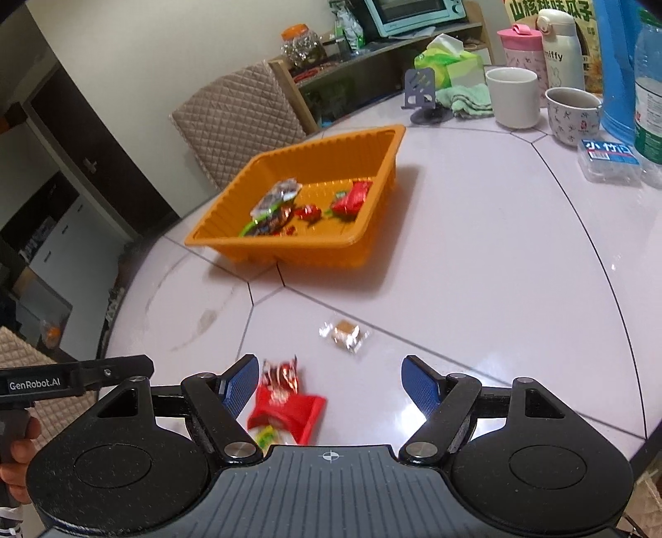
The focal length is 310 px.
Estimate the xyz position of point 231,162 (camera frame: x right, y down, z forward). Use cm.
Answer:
(-39.7, -49.2, 111.6)

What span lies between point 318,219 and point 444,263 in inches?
7.39

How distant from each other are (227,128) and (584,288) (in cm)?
120.1

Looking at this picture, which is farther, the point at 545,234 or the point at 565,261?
the point at 545,234

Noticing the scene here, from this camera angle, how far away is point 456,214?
0.319 m

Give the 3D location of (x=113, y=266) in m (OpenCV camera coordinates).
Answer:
(-2.047, -0.183, 2.366)

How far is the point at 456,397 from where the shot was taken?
0.078 m

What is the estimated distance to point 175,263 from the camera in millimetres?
518

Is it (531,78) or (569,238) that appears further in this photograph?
(531,78)

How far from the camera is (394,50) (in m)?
1.075

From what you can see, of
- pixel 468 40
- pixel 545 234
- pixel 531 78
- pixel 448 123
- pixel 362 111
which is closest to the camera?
pixel 545 234

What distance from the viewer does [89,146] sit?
2059mm

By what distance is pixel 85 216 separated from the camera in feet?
7.114

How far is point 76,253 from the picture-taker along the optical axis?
6.309ft

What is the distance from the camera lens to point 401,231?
336 mm

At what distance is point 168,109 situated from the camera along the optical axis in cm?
106.6

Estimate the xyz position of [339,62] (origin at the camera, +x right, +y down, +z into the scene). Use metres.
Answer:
(0.026, -0.795, 0.887)

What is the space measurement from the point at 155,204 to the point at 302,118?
233.5cm

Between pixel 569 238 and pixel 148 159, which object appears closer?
pixel 569 238

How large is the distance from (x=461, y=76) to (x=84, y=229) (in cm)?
299.2

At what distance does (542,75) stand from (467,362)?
49.2 centimetres

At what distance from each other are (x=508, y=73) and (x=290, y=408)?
542 millimetres

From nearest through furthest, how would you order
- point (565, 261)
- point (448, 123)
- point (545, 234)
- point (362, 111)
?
point (565, 261) < point (545, 234) < point (448, 123) < point (362, 111)
